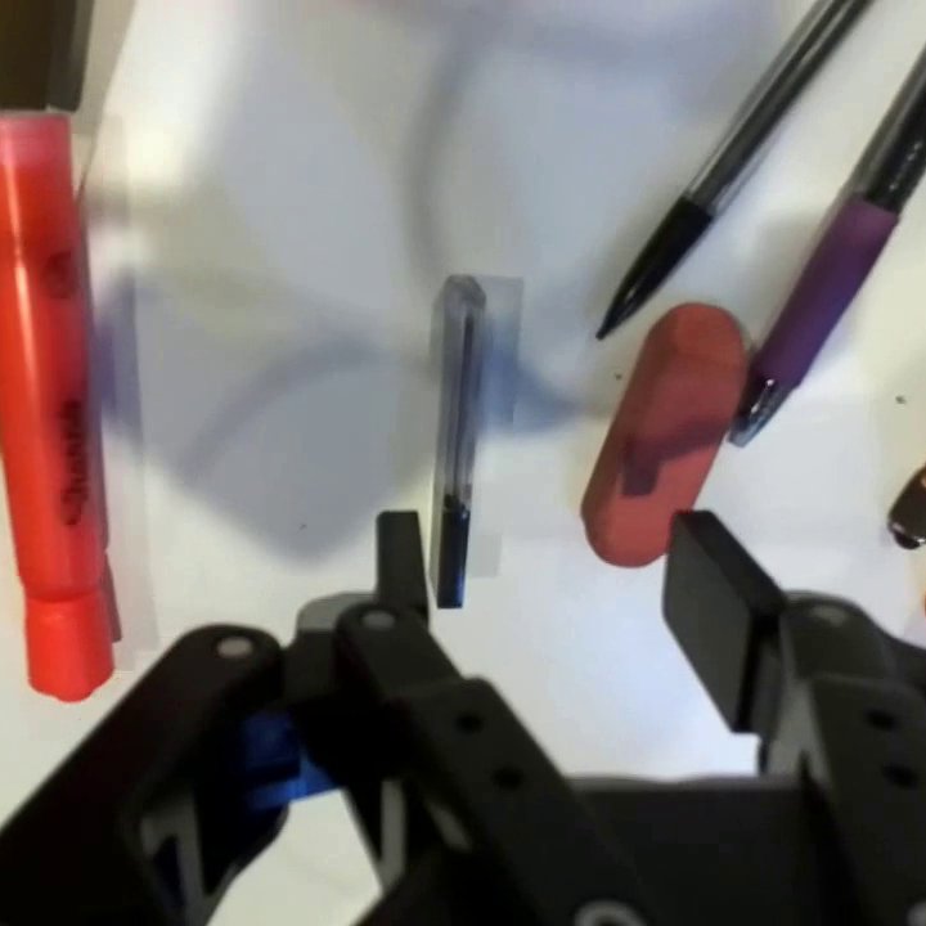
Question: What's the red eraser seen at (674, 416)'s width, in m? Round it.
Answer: 0.02 m.

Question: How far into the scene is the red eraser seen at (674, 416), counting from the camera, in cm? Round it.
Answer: 20 cm.

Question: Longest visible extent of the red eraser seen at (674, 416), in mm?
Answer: 60 mm.

